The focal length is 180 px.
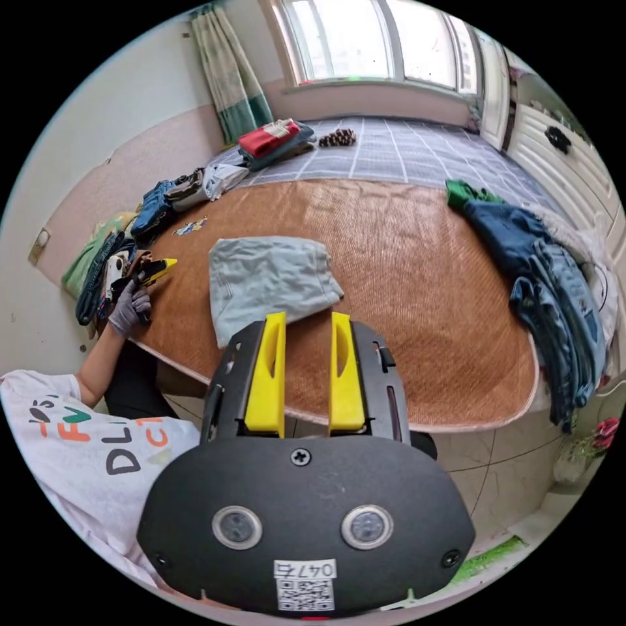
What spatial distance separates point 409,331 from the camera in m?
0.347

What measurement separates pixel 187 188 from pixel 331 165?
0.750m

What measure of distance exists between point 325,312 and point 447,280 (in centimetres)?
31.5

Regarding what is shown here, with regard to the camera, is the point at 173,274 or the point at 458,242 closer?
the point at 458,242

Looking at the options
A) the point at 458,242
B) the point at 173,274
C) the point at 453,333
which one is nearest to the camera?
the point at 453,333

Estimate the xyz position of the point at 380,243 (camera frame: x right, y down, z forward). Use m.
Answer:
(0.177, -0.208, 0.458)

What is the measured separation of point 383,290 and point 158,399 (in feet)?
2.584

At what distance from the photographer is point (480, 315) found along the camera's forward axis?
326 millimetres

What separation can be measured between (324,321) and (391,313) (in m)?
0.145

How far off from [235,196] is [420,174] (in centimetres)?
86.1

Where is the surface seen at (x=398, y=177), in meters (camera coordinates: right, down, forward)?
(0.354, -0.611, 0.600)

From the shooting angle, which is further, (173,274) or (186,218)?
(186,218)

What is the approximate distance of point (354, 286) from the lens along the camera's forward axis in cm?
41.1

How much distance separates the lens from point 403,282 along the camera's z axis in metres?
0.398

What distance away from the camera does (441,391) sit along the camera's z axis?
11.33 inches

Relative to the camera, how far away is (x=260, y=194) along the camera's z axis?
666mm

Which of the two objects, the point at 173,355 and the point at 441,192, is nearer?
the point at 173,355

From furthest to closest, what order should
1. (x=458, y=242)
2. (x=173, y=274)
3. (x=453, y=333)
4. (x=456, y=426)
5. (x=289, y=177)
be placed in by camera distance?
(x=289, y=177), (x=173, y=274), (x=458, y=242), (x=453, y=333), (x=456, y=426)

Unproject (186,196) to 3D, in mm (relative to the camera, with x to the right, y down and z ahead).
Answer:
(-681, -646, 691)

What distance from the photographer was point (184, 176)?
92.3cm

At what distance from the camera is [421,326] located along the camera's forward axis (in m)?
0.346

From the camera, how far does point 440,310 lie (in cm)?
35.3

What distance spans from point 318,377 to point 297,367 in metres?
0.045
